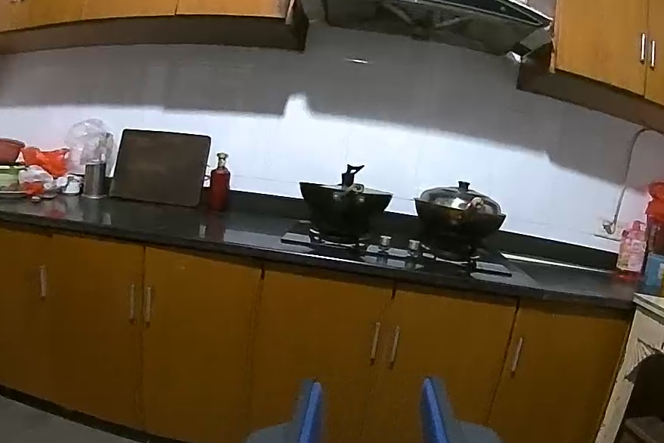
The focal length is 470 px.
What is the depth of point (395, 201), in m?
1.85
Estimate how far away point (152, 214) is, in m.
1.51
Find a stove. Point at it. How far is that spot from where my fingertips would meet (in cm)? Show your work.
Where the fingertips would meet: pixel (372, 399), depth ≈ 13.1 cm
Stove: pixel (405, 254), depth ≈ 147.9 cm
Forward = object depth - fingertip depth = 147.9 - 13.1 = 134.8 cm
Right of the fingertips ≈ 10.4 cm
Down from the fingertips ≈ -11.1 cm
Straight-line distance = √(forward² + right² + down²) = √(134.8² + 10.4² + (-11.1)²) = 135.7 cm
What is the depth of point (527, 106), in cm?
178.4
